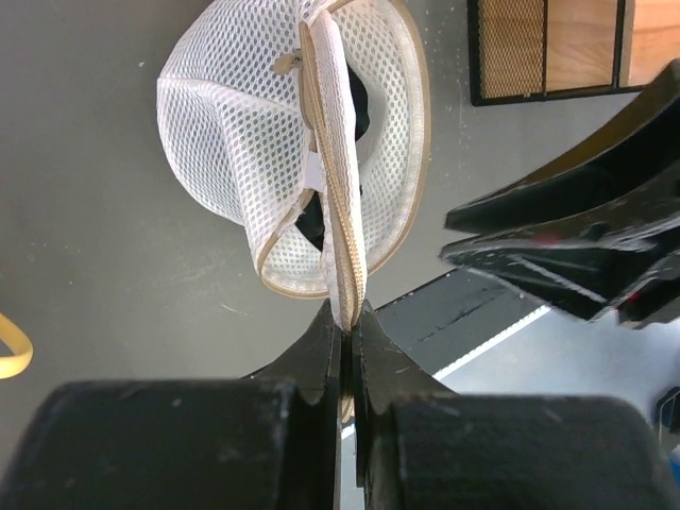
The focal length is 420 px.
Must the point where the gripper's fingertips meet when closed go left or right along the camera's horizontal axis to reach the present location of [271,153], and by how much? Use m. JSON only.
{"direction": "left", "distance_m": 0.042}

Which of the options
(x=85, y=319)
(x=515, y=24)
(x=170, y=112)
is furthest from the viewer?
(x=515, y=24)

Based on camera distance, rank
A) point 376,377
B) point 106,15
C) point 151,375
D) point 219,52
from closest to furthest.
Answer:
point 376,377
point 219,52
point 106,15
point 151,375

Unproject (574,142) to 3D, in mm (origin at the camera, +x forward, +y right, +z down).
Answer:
(535, 298, -147)

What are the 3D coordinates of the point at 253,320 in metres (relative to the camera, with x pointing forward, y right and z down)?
(0.398, -0.088, 0.062)

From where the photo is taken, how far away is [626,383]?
724 mm

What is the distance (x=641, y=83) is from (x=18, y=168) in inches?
18.32

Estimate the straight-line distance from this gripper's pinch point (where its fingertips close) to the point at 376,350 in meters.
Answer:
0.06

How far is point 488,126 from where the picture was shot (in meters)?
0.47

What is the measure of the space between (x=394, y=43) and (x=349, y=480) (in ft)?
1.51

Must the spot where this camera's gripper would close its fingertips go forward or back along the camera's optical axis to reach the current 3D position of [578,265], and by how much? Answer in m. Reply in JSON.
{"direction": "forward", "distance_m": 0.042}

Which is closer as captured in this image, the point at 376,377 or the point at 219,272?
the point at 376,377

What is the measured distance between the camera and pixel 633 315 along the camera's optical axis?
0.625 ft

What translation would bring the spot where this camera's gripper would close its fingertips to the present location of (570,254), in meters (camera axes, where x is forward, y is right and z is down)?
(0.039, 0.102, -0.020)

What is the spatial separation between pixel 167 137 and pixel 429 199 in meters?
0.28

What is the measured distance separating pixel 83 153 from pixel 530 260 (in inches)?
12.43

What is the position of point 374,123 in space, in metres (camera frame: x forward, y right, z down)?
(0.273, 0.019, -0.087)

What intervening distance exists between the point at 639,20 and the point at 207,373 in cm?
45.2

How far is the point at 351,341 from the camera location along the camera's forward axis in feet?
0.34

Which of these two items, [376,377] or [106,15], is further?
[106,15]

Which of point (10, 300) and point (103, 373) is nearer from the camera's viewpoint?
point (10, 300)

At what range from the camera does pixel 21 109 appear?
0.29 metres

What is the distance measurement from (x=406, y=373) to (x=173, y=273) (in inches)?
12.50

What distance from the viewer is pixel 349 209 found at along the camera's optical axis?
0.366 ft

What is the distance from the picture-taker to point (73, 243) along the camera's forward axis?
0.32 metres

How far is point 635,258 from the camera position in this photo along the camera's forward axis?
16.8cm

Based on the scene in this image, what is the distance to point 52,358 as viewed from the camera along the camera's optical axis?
1.083ft
